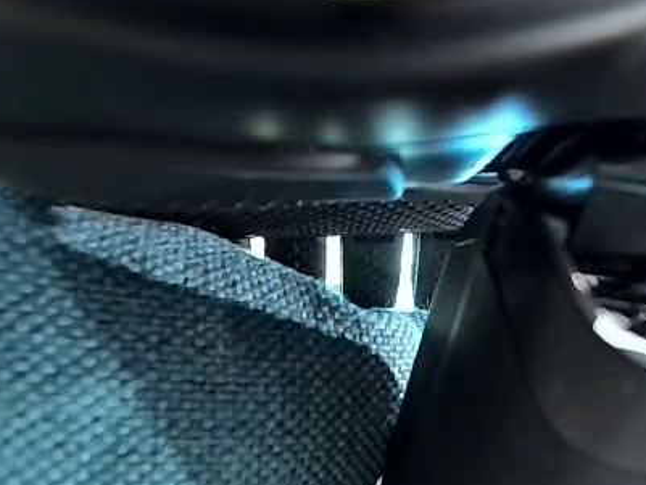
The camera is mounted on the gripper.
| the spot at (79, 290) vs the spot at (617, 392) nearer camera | The spot at (617, 392). |
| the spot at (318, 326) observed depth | 7.7 centimeters. |
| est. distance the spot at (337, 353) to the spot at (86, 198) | 4.3 centimeters. |
